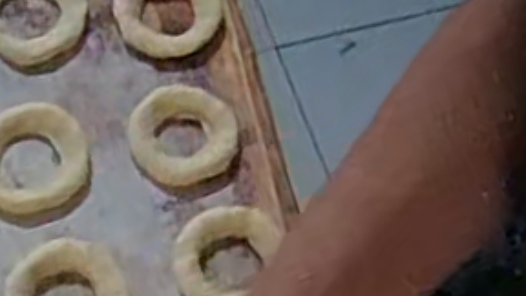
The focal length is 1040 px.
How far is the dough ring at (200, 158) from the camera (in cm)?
56.1
